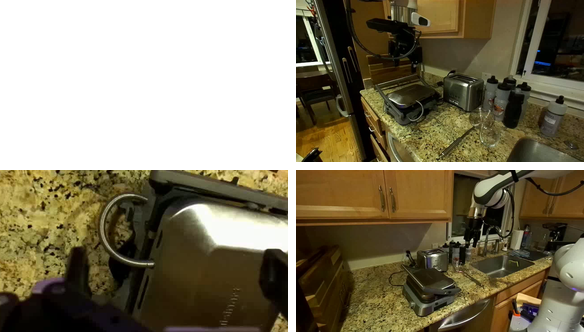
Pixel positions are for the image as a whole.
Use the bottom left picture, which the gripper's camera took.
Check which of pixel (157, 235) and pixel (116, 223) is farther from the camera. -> pixel (116, 223)
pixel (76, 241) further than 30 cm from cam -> yes
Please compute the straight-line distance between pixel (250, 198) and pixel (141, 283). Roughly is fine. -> about 18 cm
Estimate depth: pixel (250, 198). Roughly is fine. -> about 41 cm
